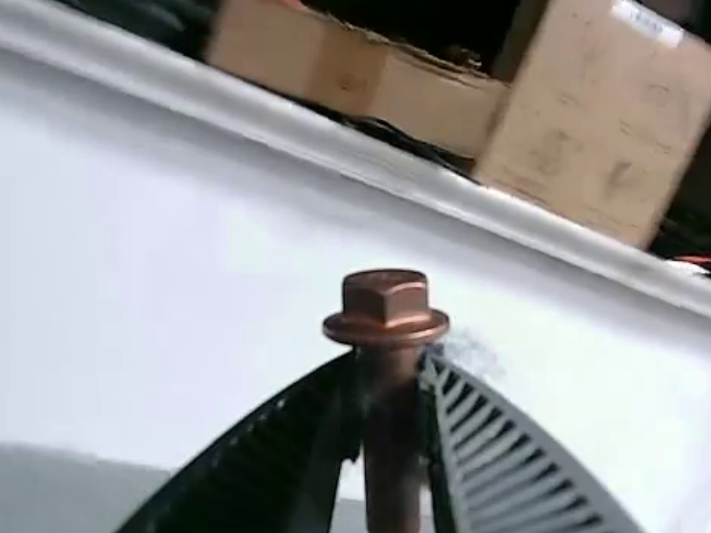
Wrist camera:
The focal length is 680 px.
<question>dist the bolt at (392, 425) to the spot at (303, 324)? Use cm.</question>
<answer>Roughly 36 cm.</answer>
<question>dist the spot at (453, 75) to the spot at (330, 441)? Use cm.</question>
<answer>Roughly 43 cm.</answer>
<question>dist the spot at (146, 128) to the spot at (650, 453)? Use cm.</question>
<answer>Roughly 53 cm.</answer>
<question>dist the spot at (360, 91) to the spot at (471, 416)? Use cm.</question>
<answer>Roughly 39 cm.</answer>
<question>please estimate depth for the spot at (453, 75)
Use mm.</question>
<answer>I'd estimate 499 mm.</answer>
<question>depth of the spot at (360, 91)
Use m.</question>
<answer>Somewhere near 0.48 m.</answer>
